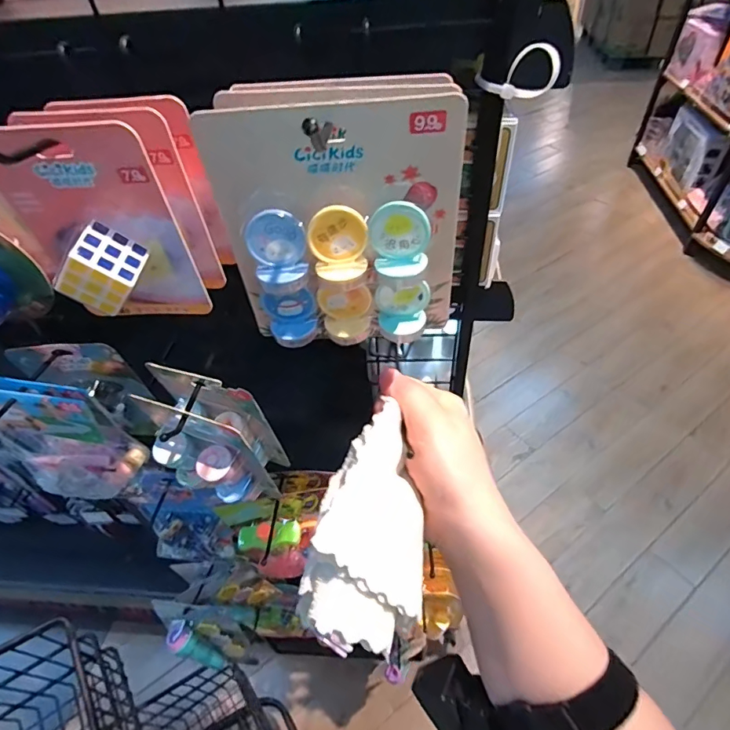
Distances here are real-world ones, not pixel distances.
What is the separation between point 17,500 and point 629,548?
1893mm

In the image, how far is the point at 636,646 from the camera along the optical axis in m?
1.318

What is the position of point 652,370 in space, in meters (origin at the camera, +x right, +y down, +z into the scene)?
(1.413, 0.029, 2.204)

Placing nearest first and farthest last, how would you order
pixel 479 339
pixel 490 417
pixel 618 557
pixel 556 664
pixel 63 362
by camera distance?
pixel 556 664
pixel 63 362
pixel 618 557
pixel 490 417
pixel 479 339

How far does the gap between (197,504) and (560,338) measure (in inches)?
87.30

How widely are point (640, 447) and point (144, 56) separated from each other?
7.082 feet

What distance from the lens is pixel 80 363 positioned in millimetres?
409

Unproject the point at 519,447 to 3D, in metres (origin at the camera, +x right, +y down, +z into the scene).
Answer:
(0.636, 0.342, 1.851)

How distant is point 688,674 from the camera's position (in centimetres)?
129.2

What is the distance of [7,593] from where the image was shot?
1.360 metres

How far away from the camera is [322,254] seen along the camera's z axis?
22.8 cm

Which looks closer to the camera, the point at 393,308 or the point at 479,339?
the point at 393,308

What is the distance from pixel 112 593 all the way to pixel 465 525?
1512 mm

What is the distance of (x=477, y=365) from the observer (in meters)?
2.261

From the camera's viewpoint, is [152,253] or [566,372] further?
[566,372]

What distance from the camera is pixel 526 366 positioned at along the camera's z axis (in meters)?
2.241

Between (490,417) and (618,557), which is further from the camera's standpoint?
(490,417)

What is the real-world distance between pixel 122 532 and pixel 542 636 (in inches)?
58.58

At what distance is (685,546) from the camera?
157.3 centimetres

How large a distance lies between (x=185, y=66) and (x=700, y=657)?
183.8 cm

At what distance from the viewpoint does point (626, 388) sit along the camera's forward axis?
2.135 m

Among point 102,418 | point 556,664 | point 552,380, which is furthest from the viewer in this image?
point 552,380

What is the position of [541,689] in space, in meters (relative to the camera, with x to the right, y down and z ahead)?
(0.091, 0.168, 0.232)
